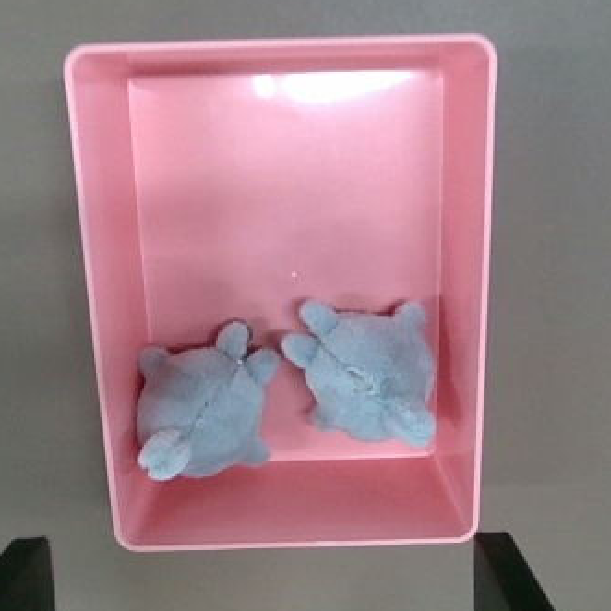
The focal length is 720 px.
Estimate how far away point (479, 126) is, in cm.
42.0
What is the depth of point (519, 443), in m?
0.566
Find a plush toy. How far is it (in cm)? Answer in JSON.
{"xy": [366, 362], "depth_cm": 49.0}
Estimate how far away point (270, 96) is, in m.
0.499
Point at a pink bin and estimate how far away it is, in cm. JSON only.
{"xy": [259, 178], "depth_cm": 51.5}
